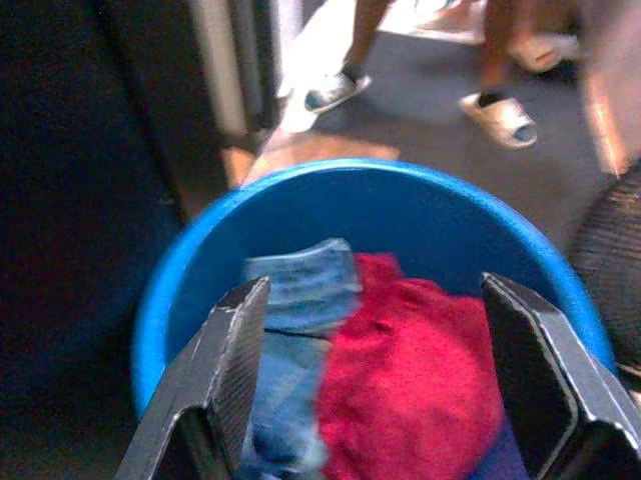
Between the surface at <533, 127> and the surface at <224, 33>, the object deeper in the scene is the surface at <533, 127>.
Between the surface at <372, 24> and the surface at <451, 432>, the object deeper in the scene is the surface at <372, 24>.
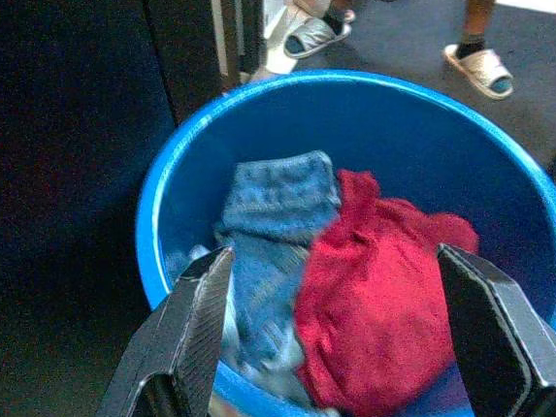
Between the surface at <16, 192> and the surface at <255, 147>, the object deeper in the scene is the surface at <255, 147>.
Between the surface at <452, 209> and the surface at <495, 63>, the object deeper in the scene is the surface at <495, 63>.
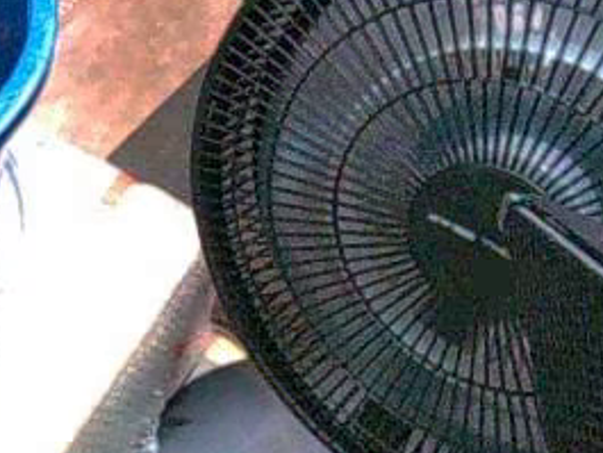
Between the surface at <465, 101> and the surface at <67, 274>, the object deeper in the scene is the surface at <67, 274>.
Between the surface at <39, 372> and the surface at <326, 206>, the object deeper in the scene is the surface at <39, 372>.
